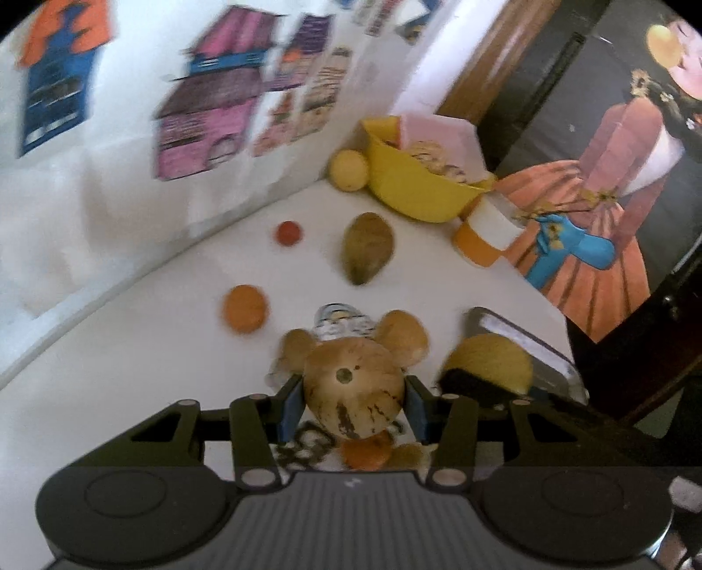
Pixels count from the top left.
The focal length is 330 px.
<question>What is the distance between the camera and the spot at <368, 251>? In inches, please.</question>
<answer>Judging by eye, the spot at <368, 251> is 11.5 inches from the camera.</answer>
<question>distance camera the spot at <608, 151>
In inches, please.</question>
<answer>The camera depth at the spot at <608, 151> is 20.9 inches.</answer>
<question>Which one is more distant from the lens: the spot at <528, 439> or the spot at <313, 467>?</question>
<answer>Comparing the spot at <313, 467> and the spot at <528, 439>, the more distant object is the spot at <313, 467>.</answer>
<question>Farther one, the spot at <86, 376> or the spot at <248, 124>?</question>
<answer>Comparing how far the spot at <86, 376> and the spot at <248, 124> are from the camera, the farther is the spot at <248, 124>.</answer>
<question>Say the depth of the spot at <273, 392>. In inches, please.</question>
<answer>The z-distance from the camera to the spot at <273, 392> is 7.7 inches.</answer>
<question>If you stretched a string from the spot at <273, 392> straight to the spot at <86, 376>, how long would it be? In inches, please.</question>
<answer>In the real scene, the spot at <273, 392> and the spot at <86, 376> are separated by 4.7 inches, point to point.</answer>
